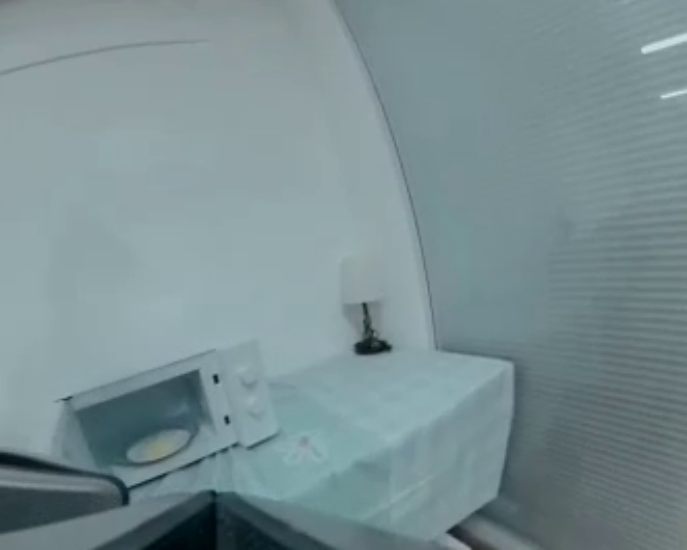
Checking: how far is the spot at 405,293 from my camera right now?
Answer:
Approx. 124.0 cm
Give the depth of the spot at 208,301 relative to the camera.
Answer:
Approx. 98.2 cm
If you measured from the camera, would the spot at 111,202 or the spot at 345,308 be closer?
Answer:
The spot at 111,202
